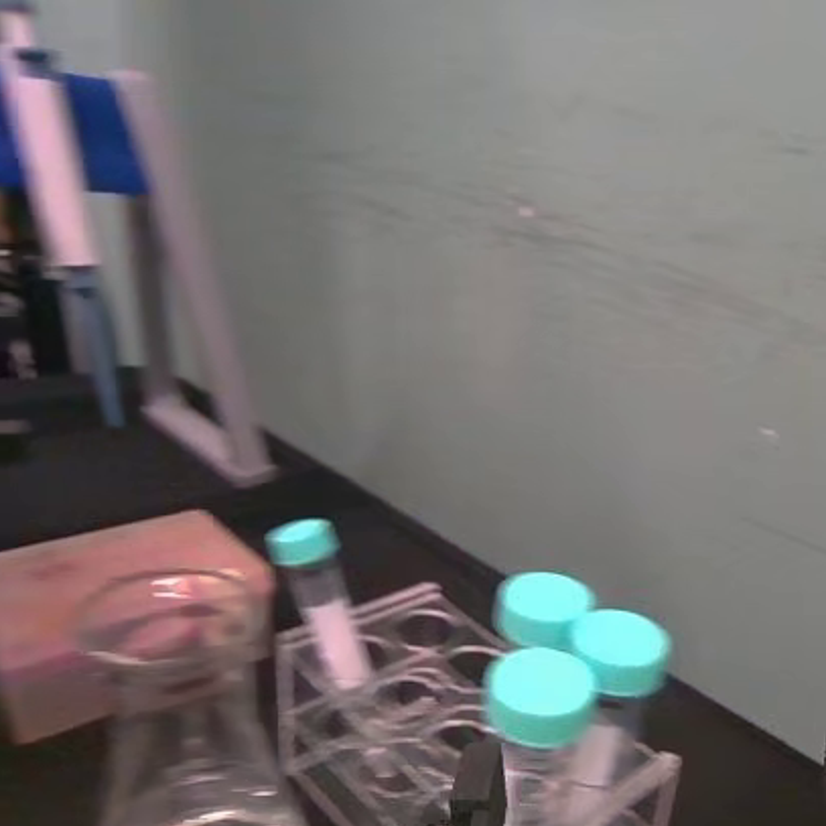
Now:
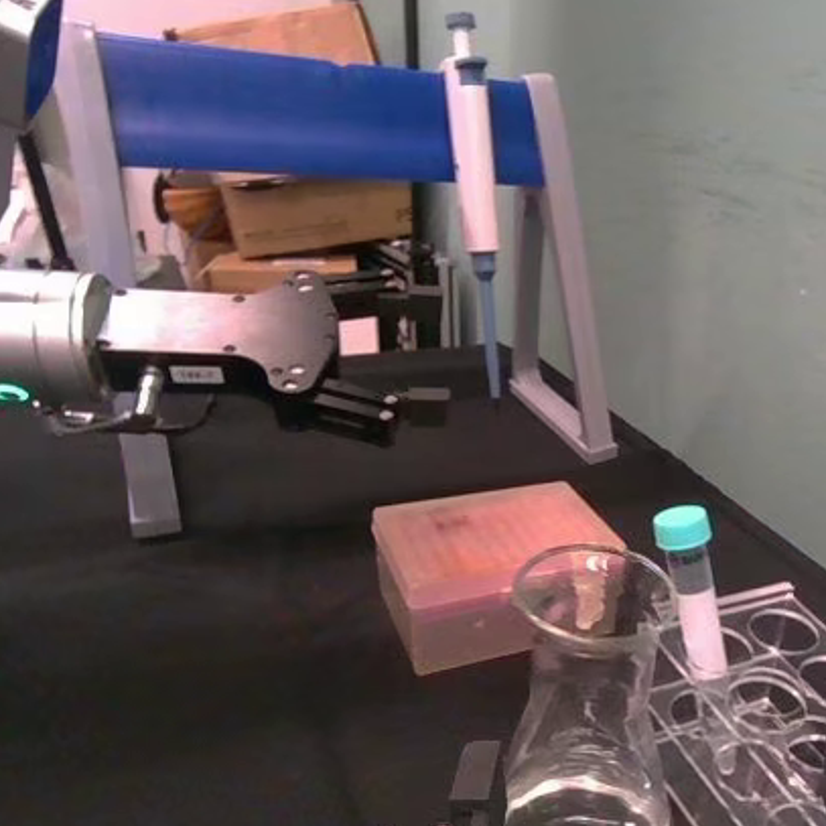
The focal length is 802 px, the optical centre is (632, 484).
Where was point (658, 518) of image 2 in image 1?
[272, 535]
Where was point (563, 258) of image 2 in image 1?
[185, 272]
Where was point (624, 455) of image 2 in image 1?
[283, 477]
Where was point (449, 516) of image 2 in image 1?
[47, 562]
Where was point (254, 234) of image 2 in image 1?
out of view
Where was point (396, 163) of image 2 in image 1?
out of view
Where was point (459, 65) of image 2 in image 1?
[18, 55]
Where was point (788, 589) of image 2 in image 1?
[433, 589]
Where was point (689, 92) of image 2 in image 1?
[332, 100]
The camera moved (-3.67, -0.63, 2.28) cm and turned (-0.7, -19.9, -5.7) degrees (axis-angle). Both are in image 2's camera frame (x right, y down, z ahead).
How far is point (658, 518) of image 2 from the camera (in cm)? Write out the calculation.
Match in image 1: (272, 535)
Lens distortion: small
Without the rotation = (272, 535) rotated by (0.7, 19.9, 5.7) degrees = (569, 501)
Shift in x = 569 - 658 = -89 px
Pixels from centre = 569 - 632 = -63 px
Depth = (focal length · move right - pixels from centre · move ahead) / shift = (802 · (-3.67) - (-63) · 2.28) / (-89) = (-2943.34 - (-143.64)) / (-89) = -2799.7 / (-89) = 31.5 cm
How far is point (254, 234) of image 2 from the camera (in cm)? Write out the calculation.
Match in image 1: out of view, so can't triangulate
Depth by eye ≈ 167.3 cm
